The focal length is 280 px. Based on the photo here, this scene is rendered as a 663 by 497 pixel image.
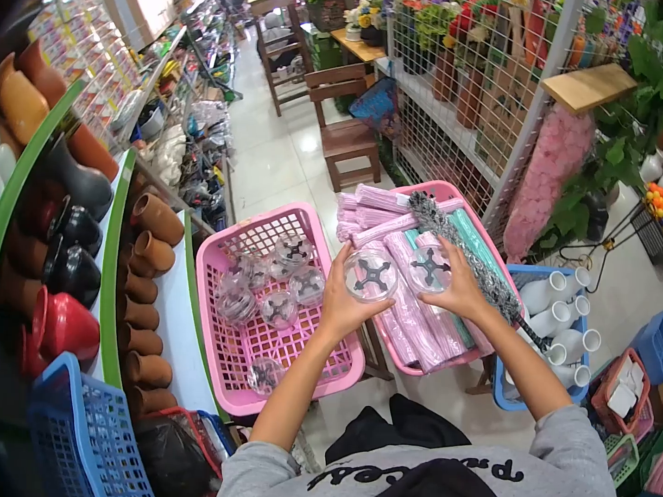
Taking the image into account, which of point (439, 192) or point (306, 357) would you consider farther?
point (439, 192)

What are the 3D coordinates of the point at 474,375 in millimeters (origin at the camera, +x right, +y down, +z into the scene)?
(677, 630, 1154)

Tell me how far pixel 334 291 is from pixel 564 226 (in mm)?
737

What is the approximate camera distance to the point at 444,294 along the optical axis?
426 millimetres

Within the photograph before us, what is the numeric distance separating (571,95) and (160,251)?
49.32 inches

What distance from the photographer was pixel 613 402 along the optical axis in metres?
0.607

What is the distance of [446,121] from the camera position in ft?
3.090

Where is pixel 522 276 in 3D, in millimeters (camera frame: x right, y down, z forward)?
(598, 90, 747)

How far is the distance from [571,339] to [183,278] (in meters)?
1.239

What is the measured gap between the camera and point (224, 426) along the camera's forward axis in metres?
0.697

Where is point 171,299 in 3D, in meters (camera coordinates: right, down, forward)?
(-0.593, 0.179, 0.908)

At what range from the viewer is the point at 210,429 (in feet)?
2.038

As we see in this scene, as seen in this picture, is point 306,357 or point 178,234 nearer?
point 306,357

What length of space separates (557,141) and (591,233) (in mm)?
1319

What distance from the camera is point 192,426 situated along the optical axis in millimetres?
531

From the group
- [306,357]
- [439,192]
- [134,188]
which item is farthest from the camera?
[134,188]

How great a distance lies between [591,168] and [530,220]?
0.245 m

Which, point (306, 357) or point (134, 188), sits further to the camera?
point (134, 188)

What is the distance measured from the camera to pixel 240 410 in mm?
469

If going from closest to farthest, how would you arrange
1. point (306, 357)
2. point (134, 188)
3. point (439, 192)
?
1. point (306, 357)
2. point (439, 192)
3. point (134, 188)

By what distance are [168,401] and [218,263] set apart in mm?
515

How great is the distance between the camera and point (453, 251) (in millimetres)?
436

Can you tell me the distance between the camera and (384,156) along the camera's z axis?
1736mm
